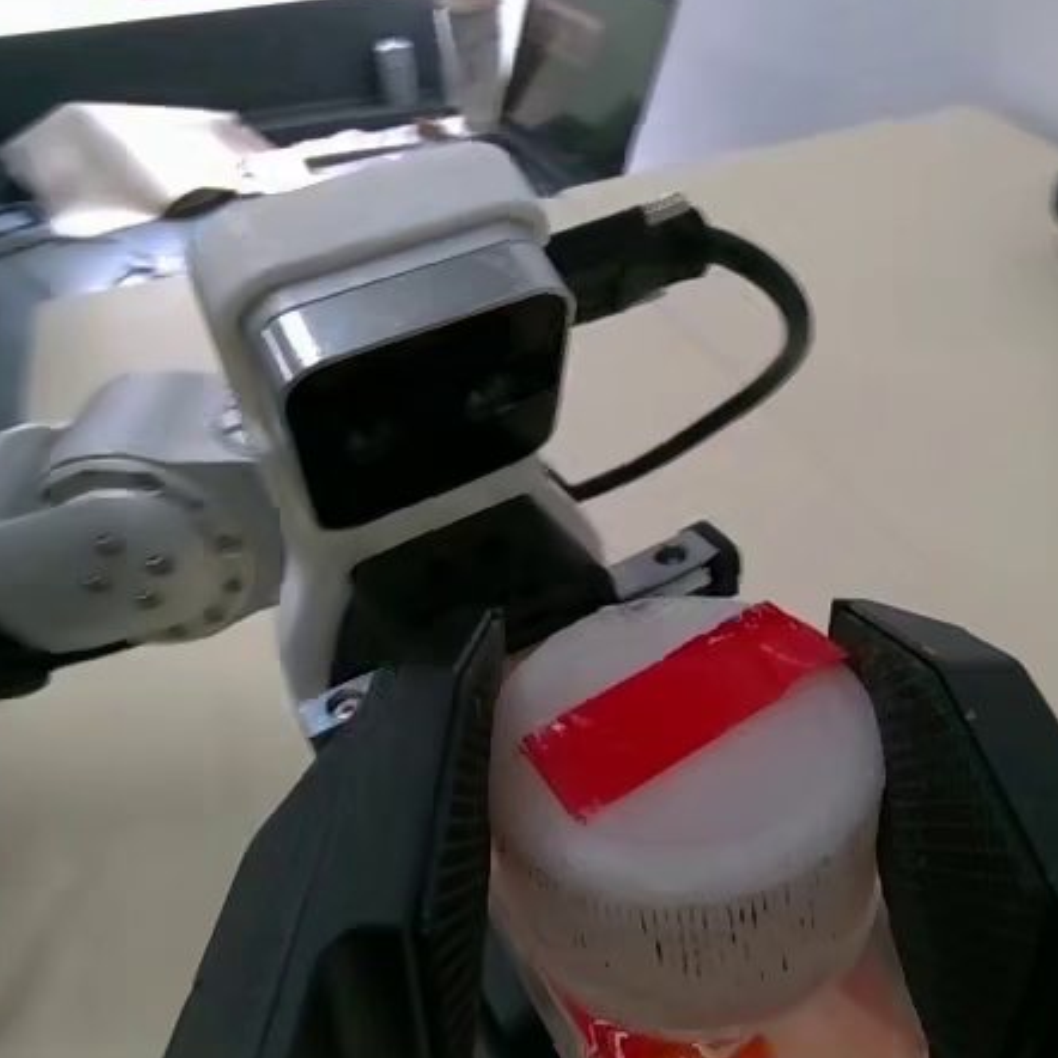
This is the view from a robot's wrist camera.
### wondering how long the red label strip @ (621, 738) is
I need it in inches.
Around 1.2 inches

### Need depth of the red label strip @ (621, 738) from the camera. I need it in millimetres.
Around 87 millimetres

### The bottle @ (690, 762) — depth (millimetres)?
Around 86 millimetres

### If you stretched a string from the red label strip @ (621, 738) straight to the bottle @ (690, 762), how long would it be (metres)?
Around 0.007 metres

